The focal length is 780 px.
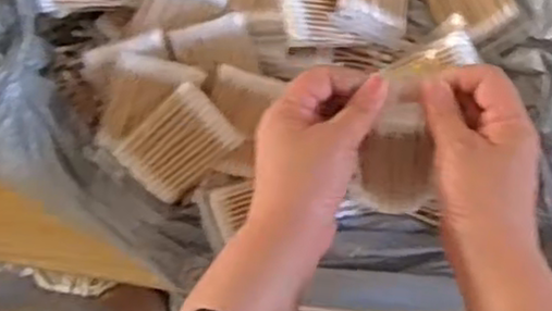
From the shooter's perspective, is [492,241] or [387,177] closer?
[492,241]

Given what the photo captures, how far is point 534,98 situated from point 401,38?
0.351 feet

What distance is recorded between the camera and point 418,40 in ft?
1.920

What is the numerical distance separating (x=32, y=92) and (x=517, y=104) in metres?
0.315

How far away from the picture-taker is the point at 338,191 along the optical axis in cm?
45.1

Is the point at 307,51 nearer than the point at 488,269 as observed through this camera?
No

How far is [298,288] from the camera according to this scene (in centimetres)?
44.4

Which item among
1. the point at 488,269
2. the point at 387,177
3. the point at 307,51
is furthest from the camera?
the point at 307,51

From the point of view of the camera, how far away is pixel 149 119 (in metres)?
0.551

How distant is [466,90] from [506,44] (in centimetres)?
11.5

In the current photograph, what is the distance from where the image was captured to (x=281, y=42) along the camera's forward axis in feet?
1.869

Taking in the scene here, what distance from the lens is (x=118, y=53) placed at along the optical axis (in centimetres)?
54.4

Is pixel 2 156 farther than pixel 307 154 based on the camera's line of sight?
Yes

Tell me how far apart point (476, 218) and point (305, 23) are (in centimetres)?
19.6

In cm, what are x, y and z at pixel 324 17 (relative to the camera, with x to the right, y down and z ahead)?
(3.5, -9.8, 55.2)

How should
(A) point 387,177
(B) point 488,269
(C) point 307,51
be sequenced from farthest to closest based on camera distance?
1. (C) point 307,51
2. (A) point 387,177
3. (B) point 488,269

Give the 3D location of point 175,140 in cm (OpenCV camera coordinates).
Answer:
(-6.8, -1.1, 55.0)

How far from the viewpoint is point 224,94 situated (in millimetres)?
557

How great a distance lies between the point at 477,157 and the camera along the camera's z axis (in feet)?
1.443

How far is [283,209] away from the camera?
17.54 inches

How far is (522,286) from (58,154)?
313mm

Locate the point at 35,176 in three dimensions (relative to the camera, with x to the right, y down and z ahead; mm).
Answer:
(-158, 13, 542)

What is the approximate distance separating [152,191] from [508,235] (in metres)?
0.251
